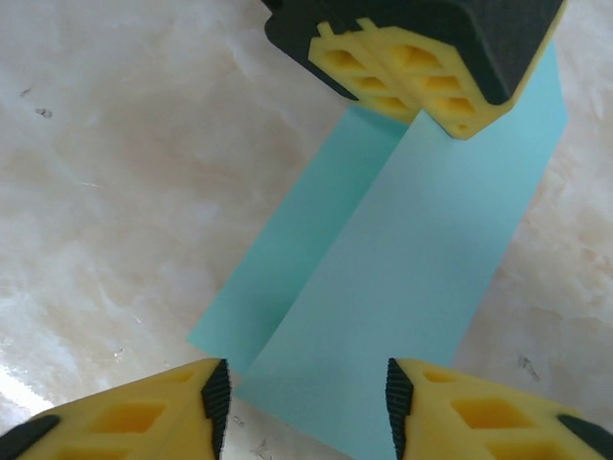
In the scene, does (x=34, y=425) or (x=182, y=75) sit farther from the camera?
(x=182, y=75)

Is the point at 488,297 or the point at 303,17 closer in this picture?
the point at 303,17

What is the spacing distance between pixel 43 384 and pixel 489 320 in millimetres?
182

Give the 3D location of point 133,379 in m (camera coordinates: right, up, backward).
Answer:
(-0.063, -0.053, -0.137)

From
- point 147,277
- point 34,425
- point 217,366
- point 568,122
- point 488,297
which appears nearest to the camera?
point 34,425

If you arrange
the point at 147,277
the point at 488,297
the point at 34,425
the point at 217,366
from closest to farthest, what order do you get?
the point at 34,425 < the point at 217,366 < the point at 147,277 < the point at 488,297

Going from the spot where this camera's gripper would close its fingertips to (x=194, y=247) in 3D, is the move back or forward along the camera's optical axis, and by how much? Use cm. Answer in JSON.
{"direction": "forward", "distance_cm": 5.4}

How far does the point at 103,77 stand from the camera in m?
0.148

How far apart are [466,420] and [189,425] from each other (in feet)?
0.171

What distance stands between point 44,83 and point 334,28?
0.399ft

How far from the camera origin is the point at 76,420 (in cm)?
6.2

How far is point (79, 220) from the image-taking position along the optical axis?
14.0 centimetres

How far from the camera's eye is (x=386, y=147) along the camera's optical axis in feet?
0.567

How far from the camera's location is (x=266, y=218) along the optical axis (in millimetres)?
156

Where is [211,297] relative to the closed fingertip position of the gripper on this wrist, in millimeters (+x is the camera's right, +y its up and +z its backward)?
(-38, 11, -53)

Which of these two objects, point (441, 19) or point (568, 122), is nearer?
point (441, 19)

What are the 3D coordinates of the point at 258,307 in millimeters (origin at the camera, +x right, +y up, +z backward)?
(-19, -29, -150)

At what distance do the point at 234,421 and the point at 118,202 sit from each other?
3.71 inches

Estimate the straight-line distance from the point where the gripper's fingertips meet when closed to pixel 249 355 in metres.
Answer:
0.059

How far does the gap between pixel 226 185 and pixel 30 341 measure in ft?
0.293

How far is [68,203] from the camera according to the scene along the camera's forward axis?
5.49 inches

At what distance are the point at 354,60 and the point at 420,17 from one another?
3.9 centimetres

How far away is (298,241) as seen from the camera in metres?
0.157

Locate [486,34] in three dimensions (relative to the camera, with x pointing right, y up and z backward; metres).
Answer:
(0.032, 0.036, -0.067)

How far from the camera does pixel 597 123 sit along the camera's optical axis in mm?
205

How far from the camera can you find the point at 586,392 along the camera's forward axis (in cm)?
18.0

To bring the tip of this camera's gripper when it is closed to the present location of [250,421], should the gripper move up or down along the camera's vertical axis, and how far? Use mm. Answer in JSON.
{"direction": "down", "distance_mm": 36}
